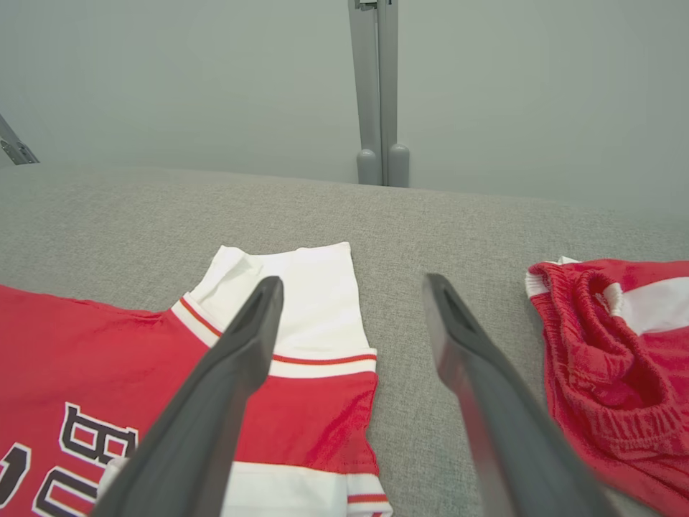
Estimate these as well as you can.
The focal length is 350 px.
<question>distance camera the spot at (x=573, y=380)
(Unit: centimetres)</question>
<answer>17.7 centimetres</answer>
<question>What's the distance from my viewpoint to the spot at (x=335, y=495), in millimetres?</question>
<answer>174 millimetres</answer>
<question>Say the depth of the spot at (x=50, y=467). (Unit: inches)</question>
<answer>7.9 inches</answer>
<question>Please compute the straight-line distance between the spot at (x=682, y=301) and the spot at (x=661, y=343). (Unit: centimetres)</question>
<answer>3.0 centimetres</answer>
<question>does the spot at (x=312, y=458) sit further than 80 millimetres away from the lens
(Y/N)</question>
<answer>Y</answer>
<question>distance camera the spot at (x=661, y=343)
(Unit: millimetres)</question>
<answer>198 millimetres</answer>
